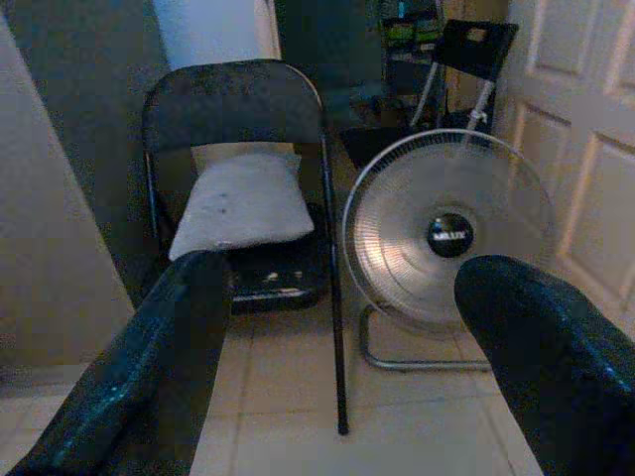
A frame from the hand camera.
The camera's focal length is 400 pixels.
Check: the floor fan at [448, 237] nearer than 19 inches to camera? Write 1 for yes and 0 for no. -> 0
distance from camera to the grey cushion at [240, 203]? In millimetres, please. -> Estimated at 813 millimetres.
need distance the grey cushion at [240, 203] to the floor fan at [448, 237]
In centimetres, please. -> The distance is about 43.6 centimetres.
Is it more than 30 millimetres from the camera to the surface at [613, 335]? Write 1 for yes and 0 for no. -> 1
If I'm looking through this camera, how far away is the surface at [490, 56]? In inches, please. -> Roughly 38.5 inches.
